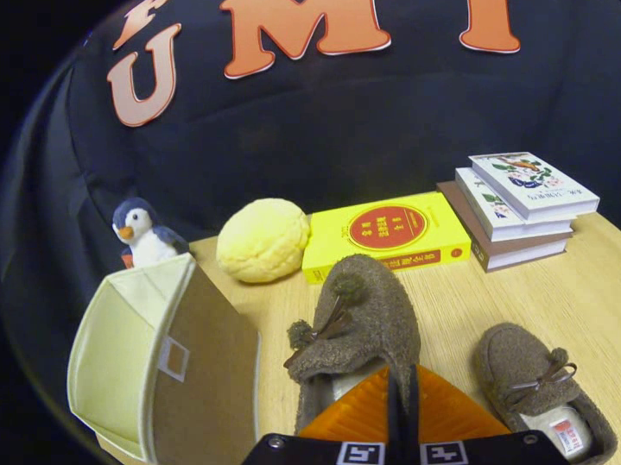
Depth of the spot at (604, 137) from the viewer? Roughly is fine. 16 inches
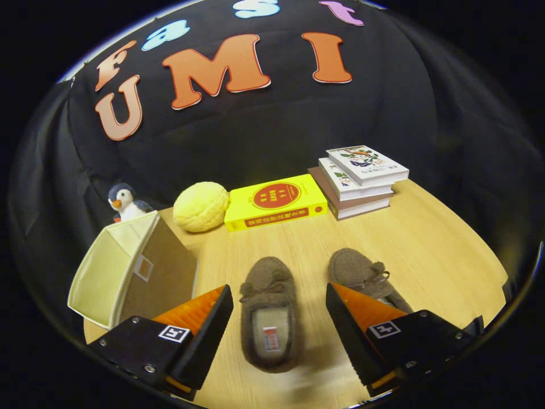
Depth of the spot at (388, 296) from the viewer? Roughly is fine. 7 inches
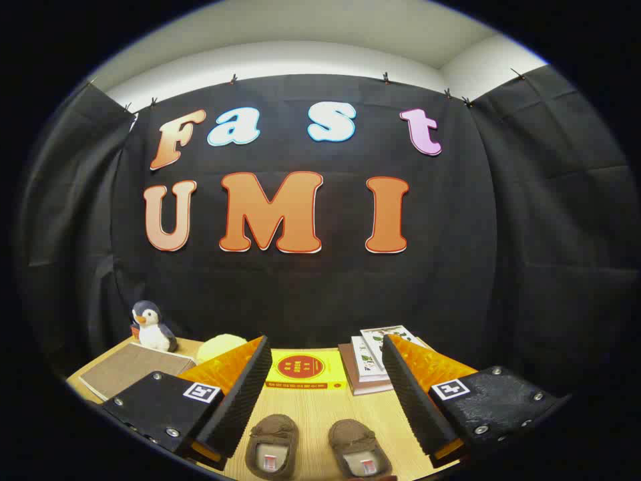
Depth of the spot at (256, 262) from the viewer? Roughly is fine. 29 inches
